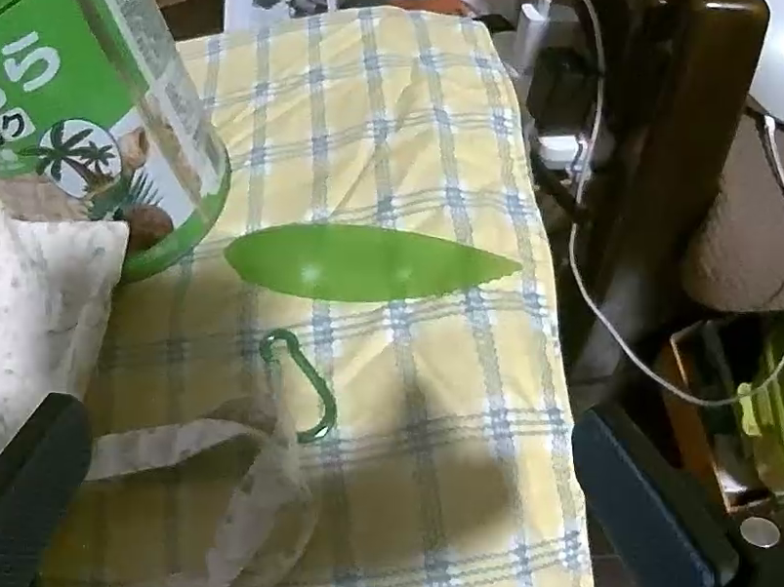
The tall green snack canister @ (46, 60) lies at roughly 0.16 metres from the camera.
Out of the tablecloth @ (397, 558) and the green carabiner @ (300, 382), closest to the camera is the tablecloth.
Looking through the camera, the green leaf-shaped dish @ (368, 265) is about 0.23 metres away.
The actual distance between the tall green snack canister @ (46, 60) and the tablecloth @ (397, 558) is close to 0.19 metres.
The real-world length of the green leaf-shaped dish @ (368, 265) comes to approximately 0.12 metres.
